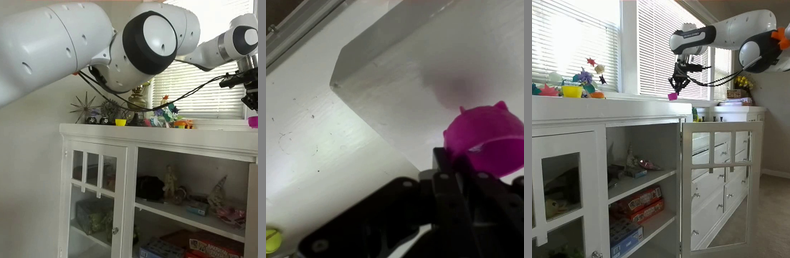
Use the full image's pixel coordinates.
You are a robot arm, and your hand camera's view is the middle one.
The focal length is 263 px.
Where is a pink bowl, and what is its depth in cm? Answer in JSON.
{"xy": [488, 123], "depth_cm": 15.0}
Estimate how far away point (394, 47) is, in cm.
16.1
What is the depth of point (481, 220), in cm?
11.3
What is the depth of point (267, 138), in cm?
50.6
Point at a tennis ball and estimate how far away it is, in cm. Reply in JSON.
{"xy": [269, 241], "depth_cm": 73.8}
